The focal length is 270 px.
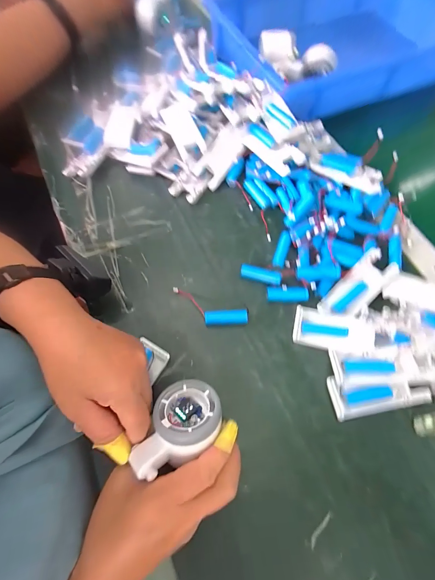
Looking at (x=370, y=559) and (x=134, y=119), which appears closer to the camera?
(x=370, y=559)

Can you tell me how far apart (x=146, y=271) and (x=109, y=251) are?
2.26 inches

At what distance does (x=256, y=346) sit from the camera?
1.027 feet

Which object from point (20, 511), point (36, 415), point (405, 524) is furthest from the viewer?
point (405, 524)

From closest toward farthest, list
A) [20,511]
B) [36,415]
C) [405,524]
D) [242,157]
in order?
[20,511]
[36,415]
[405,524]
[242,157]

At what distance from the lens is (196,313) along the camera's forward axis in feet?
1.07

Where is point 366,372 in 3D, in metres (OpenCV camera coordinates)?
(0.161, 0.090, 0.290)

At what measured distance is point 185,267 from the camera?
352 millimetres

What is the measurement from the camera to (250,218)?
38.7 centimetres

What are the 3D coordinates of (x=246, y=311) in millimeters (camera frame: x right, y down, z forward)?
(34, 25, 318)

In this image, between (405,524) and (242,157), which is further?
(242,157)

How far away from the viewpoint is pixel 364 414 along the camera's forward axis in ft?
0.94

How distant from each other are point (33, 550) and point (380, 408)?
325mm

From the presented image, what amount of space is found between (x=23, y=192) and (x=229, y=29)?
0.56m

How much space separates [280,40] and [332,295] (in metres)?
0.44

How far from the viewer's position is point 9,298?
0.23 meters

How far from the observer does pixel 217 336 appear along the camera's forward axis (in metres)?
0.32

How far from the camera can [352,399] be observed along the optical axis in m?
0.29

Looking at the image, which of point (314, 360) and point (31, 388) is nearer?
point (31, 388)

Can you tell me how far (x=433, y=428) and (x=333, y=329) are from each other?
0.13 m

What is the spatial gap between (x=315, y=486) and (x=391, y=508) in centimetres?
7.2

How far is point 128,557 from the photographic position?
0.652 ft

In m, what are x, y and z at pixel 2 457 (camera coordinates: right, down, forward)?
(-0.156, 0.121, 0.195)
